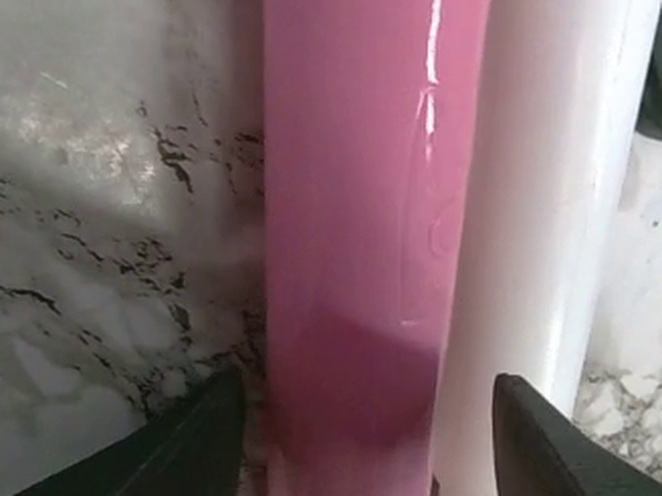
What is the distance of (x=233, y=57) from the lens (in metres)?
0.14

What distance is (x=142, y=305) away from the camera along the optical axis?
138 millimetres

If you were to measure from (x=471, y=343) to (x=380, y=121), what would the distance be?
0.07 meters

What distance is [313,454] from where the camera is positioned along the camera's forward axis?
0.14 meters

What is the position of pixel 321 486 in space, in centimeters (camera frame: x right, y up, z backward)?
(-0.2, -4.3, -14.1)

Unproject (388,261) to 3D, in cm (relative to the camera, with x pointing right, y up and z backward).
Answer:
(0.9, -0.2, -12.3)

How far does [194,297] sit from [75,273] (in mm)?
22

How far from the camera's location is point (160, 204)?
135mm

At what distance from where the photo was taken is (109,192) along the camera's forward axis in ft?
0.42

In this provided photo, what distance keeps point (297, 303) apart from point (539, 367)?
2.60 inches

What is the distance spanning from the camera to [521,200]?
153 millimetres

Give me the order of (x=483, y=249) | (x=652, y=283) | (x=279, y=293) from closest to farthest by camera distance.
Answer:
(x=279, y=293) → (x=483, y=249) → (x=652, y=283)

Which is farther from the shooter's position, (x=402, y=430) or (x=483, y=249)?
(x=483, y=249)

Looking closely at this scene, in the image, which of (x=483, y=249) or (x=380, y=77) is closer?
(x=380, y=77)

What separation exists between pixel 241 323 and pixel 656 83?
0.12 m

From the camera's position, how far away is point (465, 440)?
0.574 ft

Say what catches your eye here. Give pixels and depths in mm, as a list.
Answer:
- pink microphone (368, 202): 119 mm
- white microphone (578, 99): 145 mm

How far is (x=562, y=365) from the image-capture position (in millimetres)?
171
